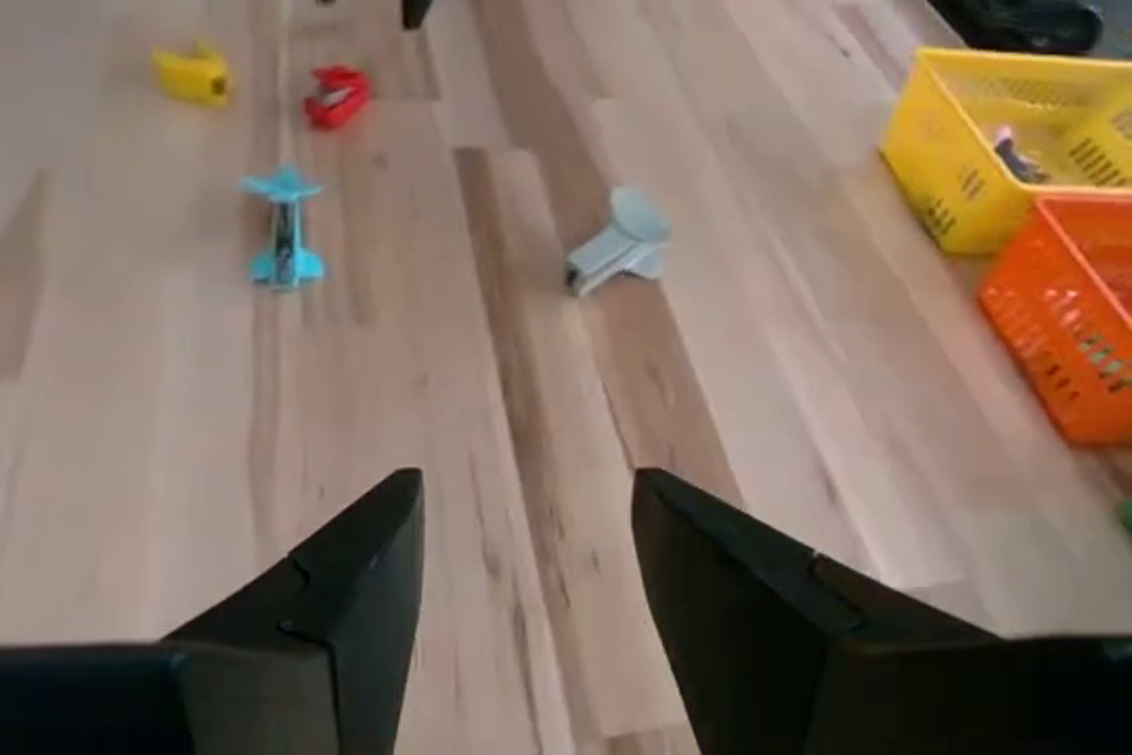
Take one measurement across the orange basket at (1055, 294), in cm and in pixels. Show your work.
Real size ≈ 10.4 cm
Opposite edges: (1055, 198), (1055, 422)
Size in pixels = 422 − 198 = 224 px
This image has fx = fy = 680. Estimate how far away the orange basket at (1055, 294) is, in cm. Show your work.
Distance from the camera = focal length × real size ÷ size in pixels = 680 × 10.4 ÷ 224 = 31.6 cm
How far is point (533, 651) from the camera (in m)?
0.225
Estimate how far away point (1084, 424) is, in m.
0.295
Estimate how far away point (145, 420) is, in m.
0.251
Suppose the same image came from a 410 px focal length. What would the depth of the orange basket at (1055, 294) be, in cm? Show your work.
Distance from the camera = focal length × real size ÷ size in pixels = 410 × 10.4 ÷ 224 = 19.0 cm
